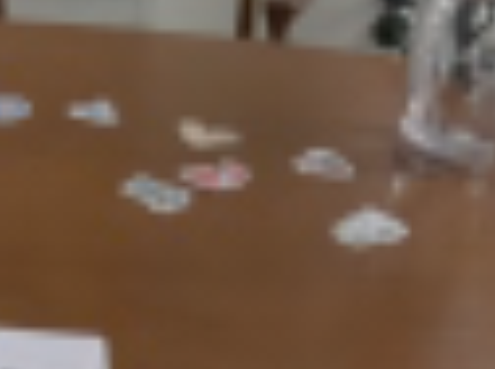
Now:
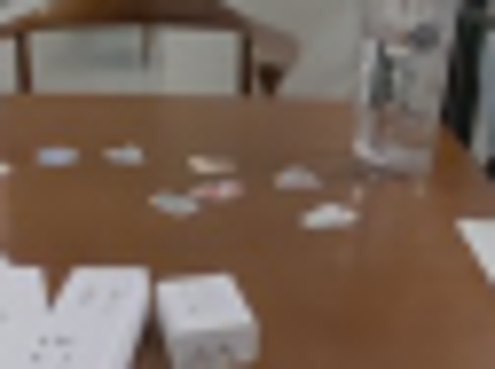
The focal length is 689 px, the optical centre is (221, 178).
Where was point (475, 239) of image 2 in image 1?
out of view
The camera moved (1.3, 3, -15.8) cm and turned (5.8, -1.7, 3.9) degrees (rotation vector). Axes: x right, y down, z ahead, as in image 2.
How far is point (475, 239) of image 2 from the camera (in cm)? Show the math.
In image 1: out of view, so can't triangulate
Depth ≈ 49.5 cm
